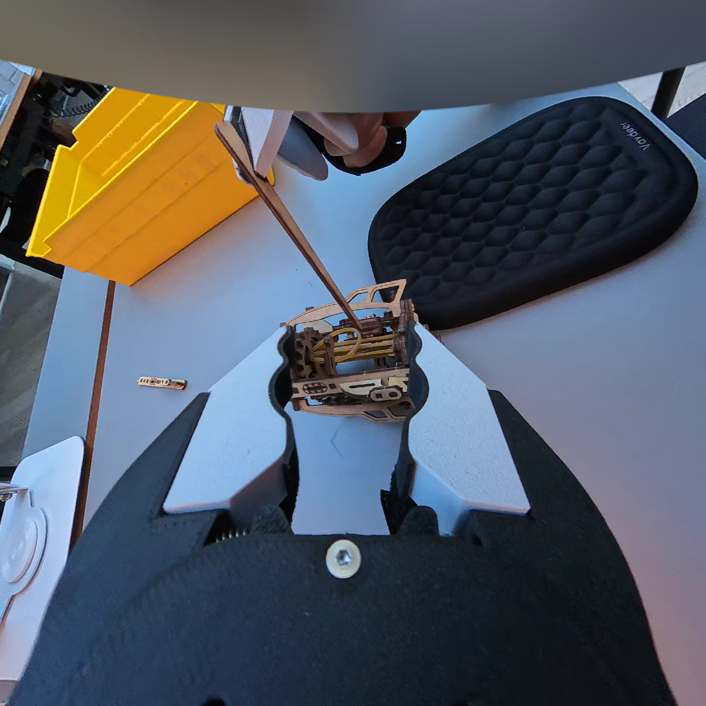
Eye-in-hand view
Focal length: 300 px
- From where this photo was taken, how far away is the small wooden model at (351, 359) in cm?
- 16.9 cm
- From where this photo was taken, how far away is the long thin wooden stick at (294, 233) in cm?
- 13.4 cm
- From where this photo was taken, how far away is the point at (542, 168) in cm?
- 19.1 cm
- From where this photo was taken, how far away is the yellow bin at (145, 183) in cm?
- 29.8 cm
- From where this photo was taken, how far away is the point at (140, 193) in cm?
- 30.6 cm
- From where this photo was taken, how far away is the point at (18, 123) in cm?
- 182.3 cm
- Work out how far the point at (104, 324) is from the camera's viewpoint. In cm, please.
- 42.6 cm
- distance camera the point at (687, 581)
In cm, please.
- 12.7 cm
